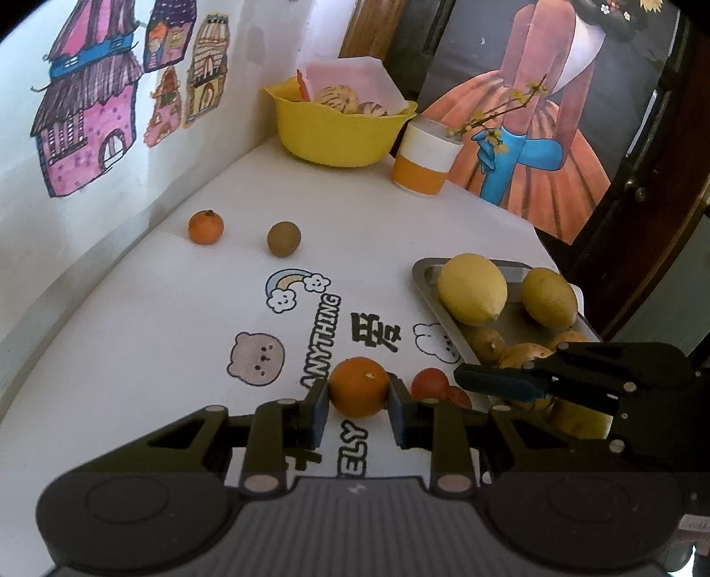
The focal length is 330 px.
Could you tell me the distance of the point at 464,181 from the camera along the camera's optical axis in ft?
2.52

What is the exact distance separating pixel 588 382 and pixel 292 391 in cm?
15.9

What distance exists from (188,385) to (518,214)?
2.911ft

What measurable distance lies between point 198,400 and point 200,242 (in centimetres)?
13.6

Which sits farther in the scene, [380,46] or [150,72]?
[380,46]

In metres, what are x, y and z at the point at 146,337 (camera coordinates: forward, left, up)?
(0.166, 0.126, -0.017)

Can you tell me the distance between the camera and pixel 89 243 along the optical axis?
147 mm

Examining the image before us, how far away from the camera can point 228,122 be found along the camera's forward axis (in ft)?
0.99

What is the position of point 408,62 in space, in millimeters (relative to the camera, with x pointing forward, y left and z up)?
(583, -115, 555)

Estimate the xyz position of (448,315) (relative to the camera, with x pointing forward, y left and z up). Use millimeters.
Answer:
(245, -70, -5)

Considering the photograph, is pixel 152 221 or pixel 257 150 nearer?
pixel 152 221

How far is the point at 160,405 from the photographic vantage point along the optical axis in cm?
14.2

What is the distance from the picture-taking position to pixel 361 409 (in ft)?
0.50

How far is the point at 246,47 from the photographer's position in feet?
0.84

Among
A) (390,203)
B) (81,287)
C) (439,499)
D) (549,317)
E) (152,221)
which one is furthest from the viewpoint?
(390,203)

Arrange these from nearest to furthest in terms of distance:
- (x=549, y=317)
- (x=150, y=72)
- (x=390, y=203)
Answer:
(x=150, y=72) < (x=549, y=317) < (x=390, y=203)

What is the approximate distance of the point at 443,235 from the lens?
37.5 centimetres

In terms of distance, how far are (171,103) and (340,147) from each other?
0.24m

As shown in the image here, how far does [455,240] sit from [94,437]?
39.0 centimetres

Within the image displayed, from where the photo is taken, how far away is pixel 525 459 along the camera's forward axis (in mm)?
63

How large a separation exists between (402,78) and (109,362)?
2.508 ft

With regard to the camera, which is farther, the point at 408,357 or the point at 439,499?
the point at 408,357

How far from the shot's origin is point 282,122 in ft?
1.23
